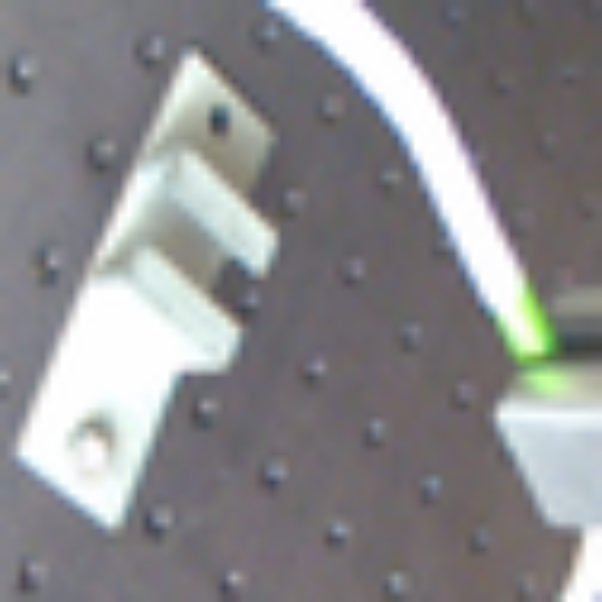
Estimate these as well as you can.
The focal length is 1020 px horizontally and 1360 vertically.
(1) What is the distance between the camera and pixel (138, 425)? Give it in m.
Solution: 0.240m.
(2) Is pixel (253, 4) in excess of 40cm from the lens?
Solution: No.
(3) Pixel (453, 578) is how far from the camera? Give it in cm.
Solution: 29.9cm.
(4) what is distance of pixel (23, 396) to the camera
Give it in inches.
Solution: 9.0in.
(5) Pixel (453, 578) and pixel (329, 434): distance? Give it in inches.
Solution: 2.3in.
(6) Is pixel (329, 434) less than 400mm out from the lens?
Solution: Yes.
